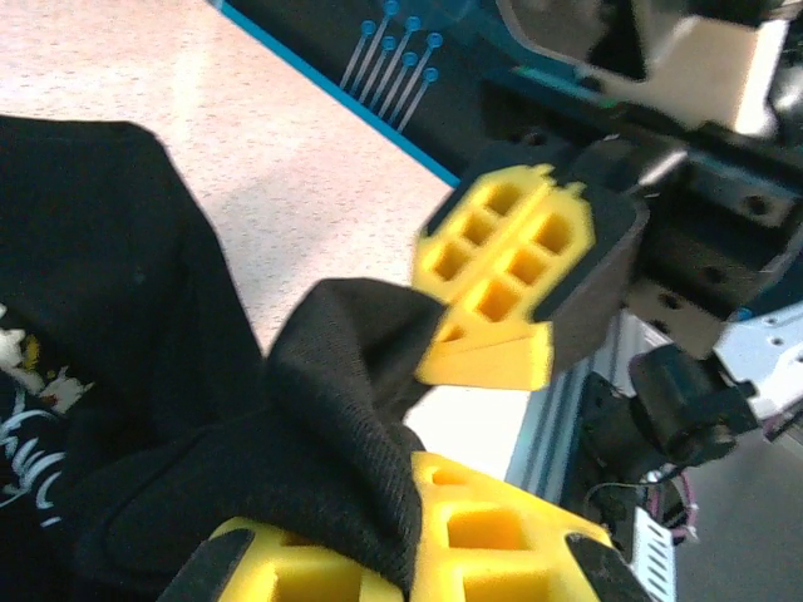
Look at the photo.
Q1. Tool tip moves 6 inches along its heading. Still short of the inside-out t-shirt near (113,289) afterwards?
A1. Yes.

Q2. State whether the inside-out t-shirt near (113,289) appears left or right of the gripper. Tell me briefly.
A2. The inside-out t-shirt near (113,289)? left.

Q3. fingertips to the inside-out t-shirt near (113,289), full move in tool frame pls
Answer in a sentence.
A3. The gripper should go 7.1 inches to the left, 2.2 inches down and 7.7 inches forward.

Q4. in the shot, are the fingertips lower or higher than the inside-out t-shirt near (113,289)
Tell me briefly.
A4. In the shot, the fingertips appear lower than the inside-out t-shirt near (113,289).

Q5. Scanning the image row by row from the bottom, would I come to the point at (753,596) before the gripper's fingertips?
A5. Yes.

